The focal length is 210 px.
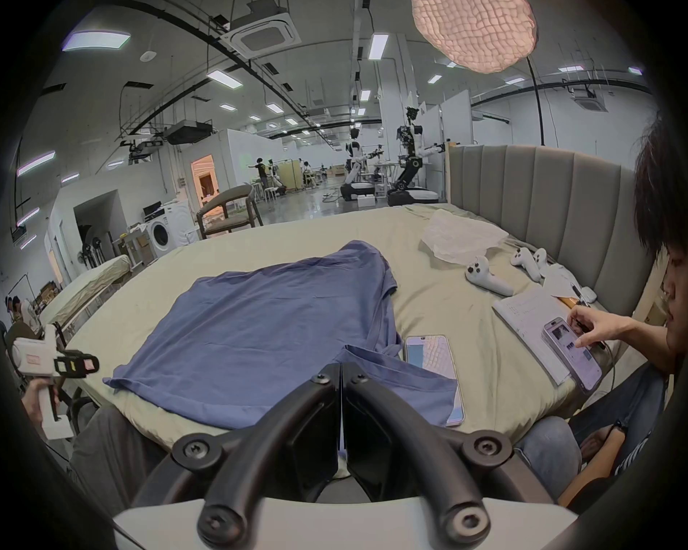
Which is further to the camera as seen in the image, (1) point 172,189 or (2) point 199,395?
(1) point 172,189

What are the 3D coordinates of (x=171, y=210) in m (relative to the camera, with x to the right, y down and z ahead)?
(-2.525, -0.951, 2.212)

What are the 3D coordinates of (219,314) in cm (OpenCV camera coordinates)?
(-29.5, 9.5, 42.5)

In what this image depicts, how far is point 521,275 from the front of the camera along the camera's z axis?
411mm

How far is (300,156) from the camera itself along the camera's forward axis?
6.68m

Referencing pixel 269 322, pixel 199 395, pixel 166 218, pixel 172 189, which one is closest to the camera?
pixel 199 395

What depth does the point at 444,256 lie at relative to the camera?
49.8 cm

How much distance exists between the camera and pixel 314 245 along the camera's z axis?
74.1 centimetres

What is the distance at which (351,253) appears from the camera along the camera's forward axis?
0.57m

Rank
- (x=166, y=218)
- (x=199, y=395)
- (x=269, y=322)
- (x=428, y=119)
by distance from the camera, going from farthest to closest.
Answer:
(x=428, y=119), (x=166, y=218), (x=269, y=322), (x=199, y=395)

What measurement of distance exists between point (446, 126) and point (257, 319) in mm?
3656

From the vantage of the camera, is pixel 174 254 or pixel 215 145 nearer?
pixel 174 254

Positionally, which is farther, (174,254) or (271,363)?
(174,254)

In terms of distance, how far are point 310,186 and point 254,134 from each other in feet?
11.09

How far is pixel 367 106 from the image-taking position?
5.82m

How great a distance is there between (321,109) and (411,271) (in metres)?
8.60

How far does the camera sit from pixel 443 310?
1.188 feet

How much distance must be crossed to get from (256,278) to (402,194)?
2421 millimetres

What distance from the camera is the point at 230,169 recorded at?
19.558 ft

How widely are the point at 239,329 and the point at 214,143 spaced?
27.174 feet

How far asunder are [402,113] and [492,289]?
21.015 ft

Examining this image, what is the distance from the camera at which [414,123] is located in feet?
7.19

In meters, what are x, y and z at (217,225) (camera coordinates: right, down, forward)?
(-1.264, -0.496, 1.765)
